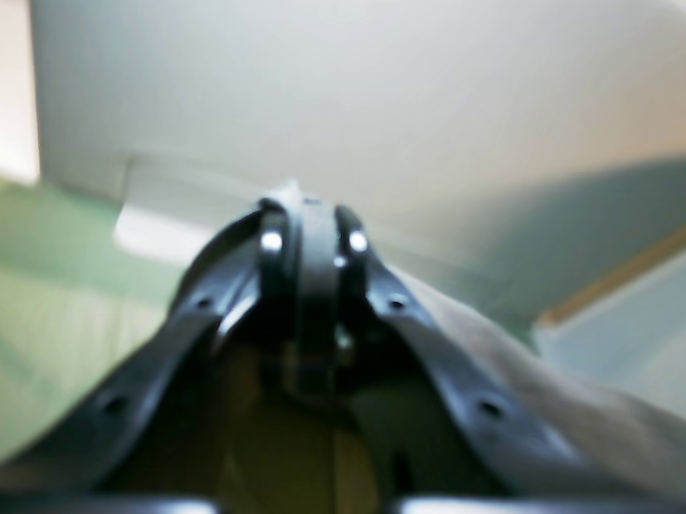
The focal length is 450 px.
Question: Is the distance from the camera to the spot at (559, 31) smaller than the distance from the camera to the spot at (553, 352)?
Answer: Yes

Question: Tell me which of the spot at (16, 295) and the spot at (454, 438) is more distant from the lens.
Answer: In this photo, of the spot at (16, 295) and the spot at (454, 438), the more distant one is the spot at (16, 295).

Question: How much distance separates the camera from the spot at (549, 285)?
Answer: The spot at (549, 285) lies at roughly 689 mm from the camera.

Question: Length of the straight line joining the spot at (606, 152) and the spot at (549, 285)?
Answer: Straight-line distance, the spot at (606, 152) to the spot at (549, 285): 238 mm.

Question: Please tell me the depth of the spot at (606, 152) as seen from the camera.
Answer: From the lens, the spot at (606, 152) is about 508 mm away.

